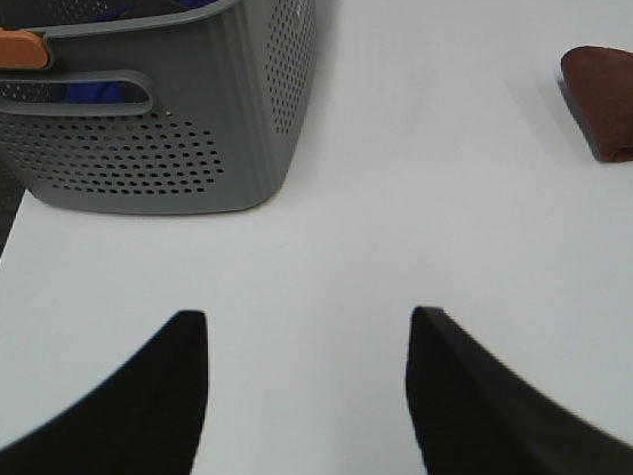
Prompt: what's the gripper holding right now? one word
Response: Nothing

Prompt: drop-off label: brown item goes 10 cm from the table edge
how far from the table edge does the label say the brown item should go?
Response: The label says it goes 10 cm from the table edge.

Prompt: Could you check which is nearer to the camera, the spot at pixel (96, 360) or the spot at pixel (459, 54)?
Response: the spot at pixel (96, 360)

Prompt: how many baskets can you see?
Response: Just one.

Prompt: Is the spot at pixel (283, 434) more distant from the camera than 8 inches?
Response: yes

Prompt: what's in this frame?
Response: A gray perforated basket with dark blue material inside sits on a white surface, with a brown item near the right edge and two dark gripper fingers at the bottom.

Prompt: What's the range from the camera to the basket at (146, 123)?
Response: 15.0 inches

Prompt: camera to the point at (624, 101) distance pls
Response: 17.6 inches

